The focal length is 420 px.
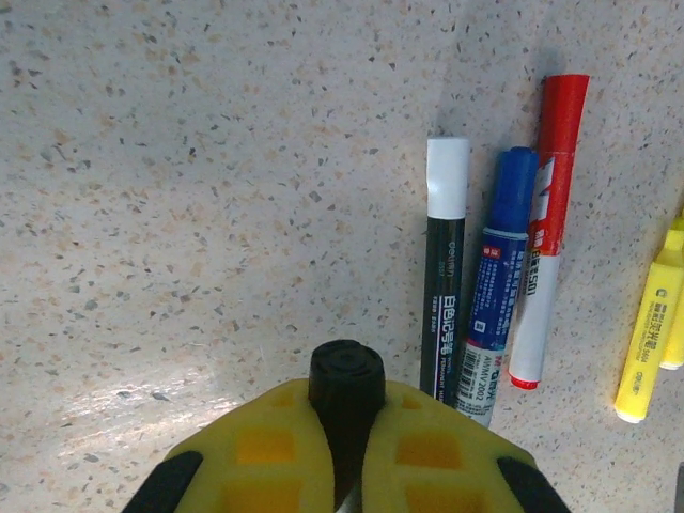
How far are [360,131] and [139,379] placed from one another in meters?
0.12

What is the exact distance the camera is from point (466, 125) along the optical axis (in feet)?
0.55

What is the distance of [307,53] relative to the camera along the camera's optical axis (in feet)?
0.46

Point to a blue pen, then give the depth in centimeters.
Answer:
(498, 267), 17.3 centimeters

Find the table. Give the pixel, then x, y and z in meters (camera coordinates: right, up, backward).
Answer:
[161, 214], at (-0.059, 0.014, -0.136)

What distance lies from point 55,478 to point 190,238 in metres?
0.10

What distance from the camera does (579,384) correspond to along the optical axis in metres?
0.24

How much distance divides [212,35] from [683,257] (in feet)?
0.84

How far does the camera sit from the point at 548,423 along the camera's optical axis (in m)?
0.24

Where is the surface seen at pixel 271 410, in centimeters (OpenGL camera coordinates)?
(-1.3, -2.8, -7.6)

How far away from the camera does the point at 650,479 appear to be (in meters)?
0.30

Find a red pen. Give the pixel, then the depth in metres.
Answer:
(547, 224), 0.181 metres

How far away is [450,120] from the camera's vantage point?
16.5 cm

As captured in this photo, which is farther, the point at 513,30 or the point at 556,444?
the point at 556,444

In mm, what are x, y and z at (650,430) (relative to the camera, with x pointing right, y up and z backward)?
(210, -119, -280)

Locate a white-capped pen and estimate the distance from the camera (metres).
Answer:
(445, 279), 0.167 metres

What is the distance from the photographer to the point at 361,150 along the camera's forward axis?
155 mm

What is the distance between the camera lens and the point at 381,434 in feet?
0.22

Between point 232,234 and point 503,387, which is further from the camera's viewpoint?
point 503,387

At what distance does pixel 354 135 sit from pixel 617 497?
0.31 meters

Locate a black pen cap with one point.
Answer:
(347, 376)

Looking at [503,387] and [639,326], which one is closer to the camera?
[503,387]
